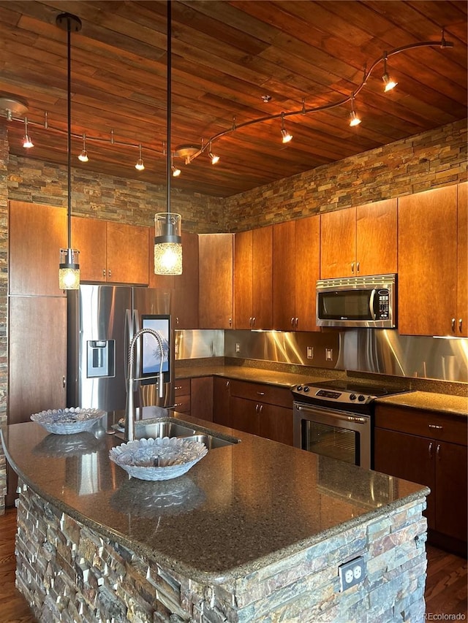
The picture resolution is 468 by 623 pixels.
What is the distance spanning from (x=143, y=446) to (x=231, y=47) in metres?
2.16

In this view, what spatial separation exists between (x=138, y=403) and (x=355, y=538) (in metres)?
3.19

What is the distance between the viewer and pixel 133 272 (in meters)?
4.95

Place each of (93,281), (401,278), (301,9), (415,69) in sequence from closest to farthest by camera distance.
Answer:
(301,9) < (415,69) < (401,278) < (93,281)

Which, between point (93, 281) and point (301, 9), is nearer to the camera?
point (301, 9)

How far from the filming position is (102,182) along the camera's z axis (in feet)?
16.7

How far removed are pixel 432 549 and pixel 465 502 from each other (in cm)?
43

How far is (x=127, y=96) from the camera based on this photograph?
327cm

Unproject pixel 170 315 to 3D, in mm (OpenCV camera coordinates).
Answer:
(-623, 43, 4801)

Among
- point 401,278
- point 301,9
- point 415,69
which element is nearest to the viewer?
point 301,9

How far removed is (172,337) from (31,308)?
137 cm

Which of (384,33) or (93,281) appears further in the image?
(93,281)

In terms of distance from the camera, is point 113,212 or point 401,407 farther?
point 113,212

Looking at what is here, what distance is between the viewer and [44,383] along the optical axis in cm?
410

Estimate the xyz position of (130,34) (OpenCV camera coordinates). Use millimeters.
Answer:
(-541, -1450, 2551)

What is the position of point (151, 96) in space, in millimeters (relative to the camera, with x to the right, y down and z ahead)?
(-554, -1449, 3285)

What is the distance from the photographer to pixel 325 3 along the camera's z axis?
2.32 metres

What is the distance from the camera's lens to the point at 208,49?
270cm

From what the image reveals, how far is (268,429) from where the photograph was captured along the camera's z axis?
4570 mm

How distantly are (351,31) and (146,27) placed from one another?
1060 mm

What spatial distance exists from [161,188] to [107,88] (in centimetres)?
238

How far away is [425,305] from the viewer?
3.63 m

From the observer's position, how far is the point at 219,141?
4.16 meters
